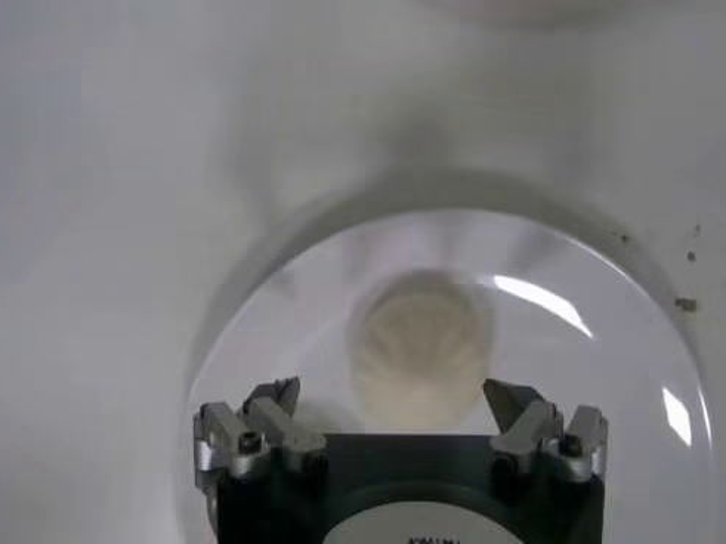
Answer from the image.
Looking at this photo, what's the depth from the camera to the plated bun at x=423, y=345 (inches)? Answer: 11.5 in.
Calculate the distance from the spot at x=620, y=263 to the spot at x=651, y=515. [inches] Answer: 6.4 in.
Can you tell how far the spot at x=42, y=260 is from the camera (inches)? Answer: 11.6 in.
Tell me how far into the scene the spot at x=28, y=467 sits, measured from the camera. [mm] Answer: 304 mm.
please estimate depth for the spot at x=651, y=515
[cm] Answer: 30.4 cm.
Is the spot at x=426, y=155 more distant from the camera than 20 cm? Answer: Yes.
